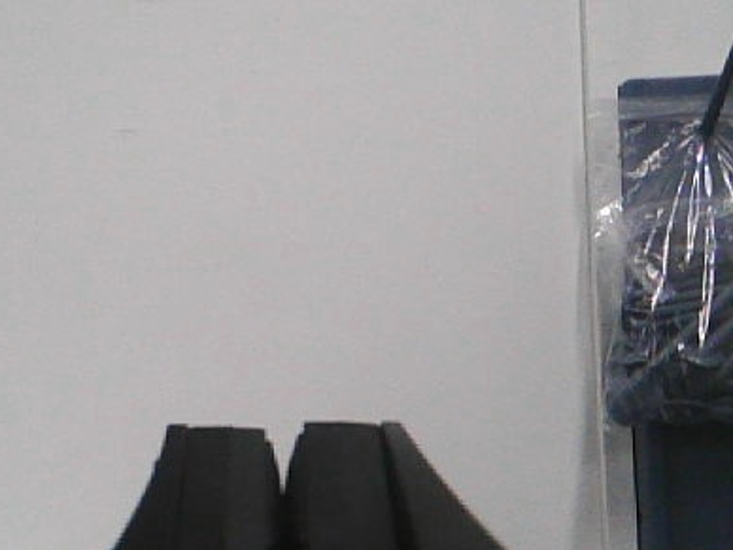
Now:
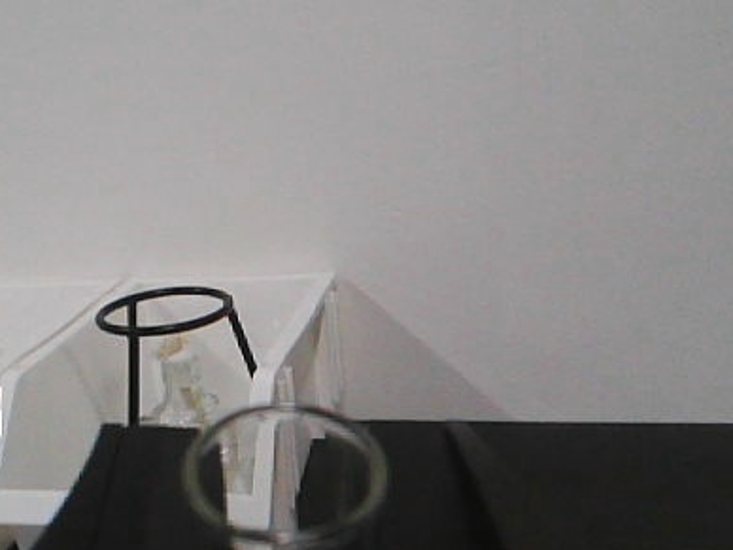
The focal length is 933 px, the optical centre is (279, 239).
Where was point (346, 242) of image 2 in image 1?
out of view
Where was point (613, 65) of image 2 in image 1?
[442, 453]
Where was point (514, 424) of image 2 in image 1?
out of view
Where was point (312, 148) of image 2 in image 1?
hidden
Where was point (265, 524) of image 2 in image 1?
out of view
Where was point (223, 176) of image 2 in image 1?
hidden
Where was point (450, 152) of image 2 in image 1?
hidden
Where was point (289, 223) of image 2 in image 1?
out of view
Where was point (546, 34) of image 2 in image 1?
hidden
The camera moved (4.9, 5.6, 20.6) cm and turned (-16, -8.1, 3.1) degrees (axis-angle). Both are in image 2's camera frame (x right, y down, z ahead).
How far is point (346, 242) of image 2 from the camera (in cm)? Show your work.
In image 1: out of view, so can't triangulate
Depth by eye ≈ 63.7 cm
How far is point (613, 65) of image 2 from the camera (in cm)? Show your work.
In image 1: (442, 453)
Lens distortion: small
With the camera's turn undone = (442, 453) rotated by (16, 8.1, -3.1) degrees = (582, 178)
Shift in y = 178 - 65 = 113 px
Pixels from centre = 178 - 239 = -61 px
Depth = (focal length × move down - pixels from centre × move ahead) / shift = (933 × 5.6 - (-61) × 20.6) / 113 = (5224.8 - (-1256.6)) / 113 = 6481.4 / 113 = 57.4 cm
